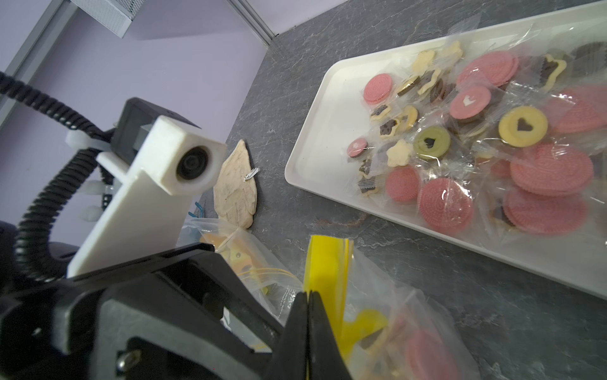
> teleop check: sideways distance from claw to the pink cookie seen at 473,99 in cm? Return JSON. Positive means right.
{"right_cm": 15.0}
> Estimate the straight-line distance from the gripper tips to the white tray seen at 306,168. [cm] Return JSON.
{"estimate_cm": 28.1}
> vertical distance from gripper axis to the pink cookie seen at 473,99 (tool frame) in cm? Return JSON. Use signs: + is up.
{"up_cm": 6.6}
